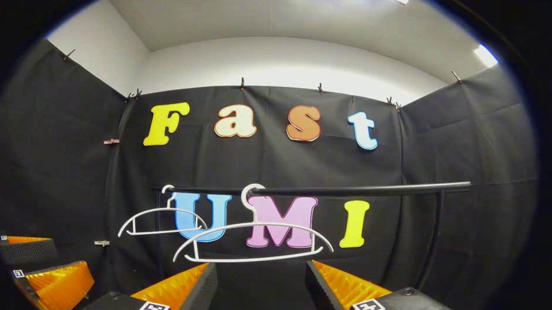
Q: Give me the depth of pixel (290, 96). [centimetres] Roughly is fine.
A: 115 centimetres.
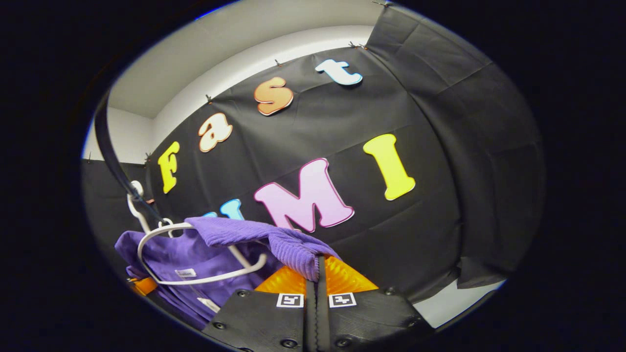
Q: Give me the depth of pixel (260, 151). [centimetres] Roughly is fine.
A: 65 centimetres.
